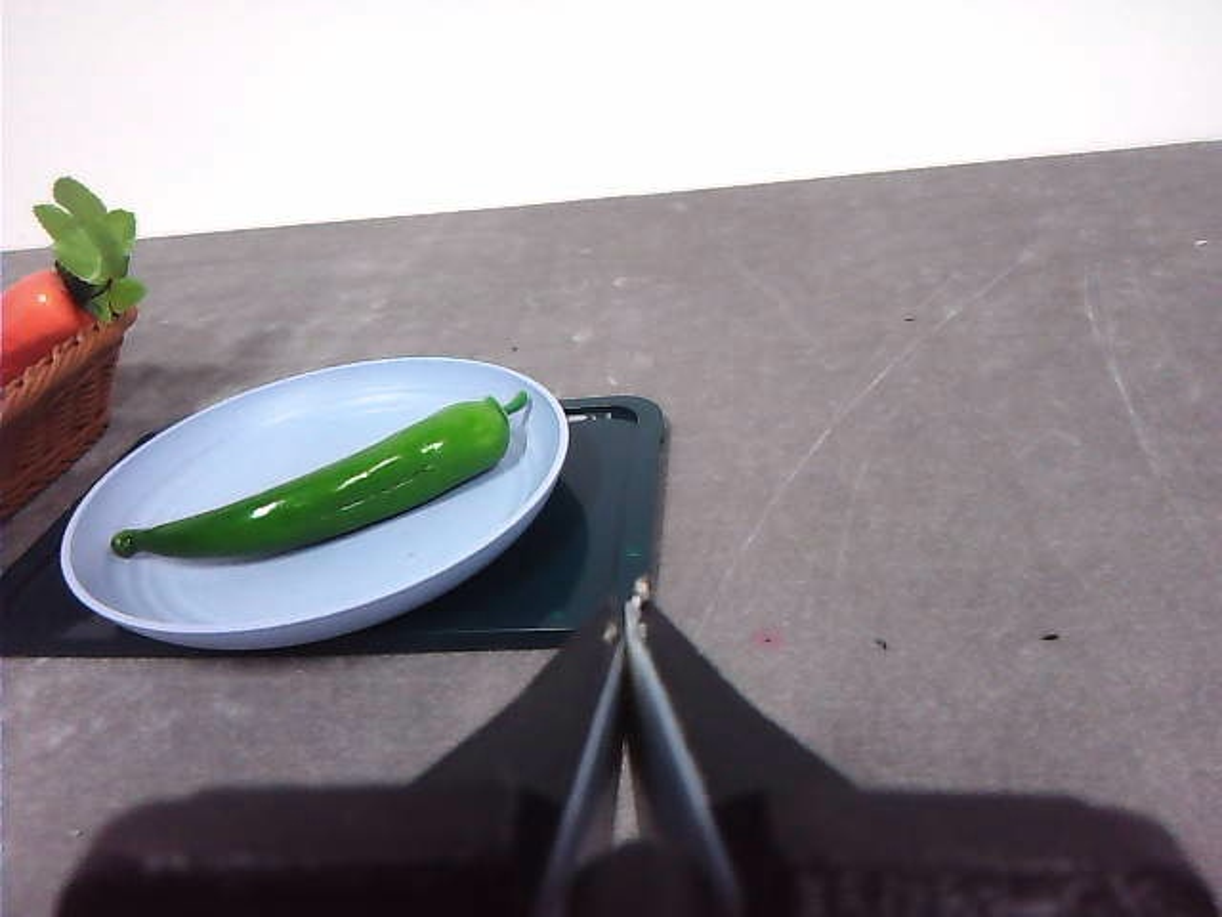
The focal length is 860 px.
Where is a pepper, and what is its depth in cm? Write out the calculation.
Location: (461, 440)
Edge pixels: (172, 555), (509, 427)
Span in the image = √((509 − 172)² + (555 − 427)²) = 360 px
True span ≈ 14.1 cm
Depth = focal length × true span / span in the image = 860 × 14.1 / 360 = 33.7 cm
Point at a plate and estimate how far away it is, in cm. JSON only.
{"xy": [294, 425], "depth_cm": 41.6}
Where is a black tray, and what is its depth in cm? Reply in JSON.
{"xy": [583, 553], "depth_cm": 33.5}
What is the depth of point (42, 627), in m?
0.331
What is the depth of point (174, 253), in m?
0.737
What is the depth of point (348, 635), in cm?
30.9
